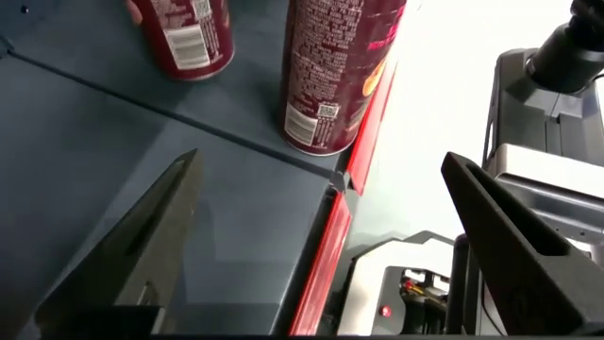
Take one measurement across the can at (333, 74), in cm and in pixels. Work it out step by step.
True size ~ 5.8 cm
Edges: (283, 70), (380, 79)
Size in pixels = sqrt((380 - 283)**2 + (79 - 70)**2) = 97 px
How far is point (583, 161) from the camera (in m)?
0.41
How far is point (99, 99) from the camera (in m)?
0.25
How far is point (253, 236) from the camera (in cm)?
21.0
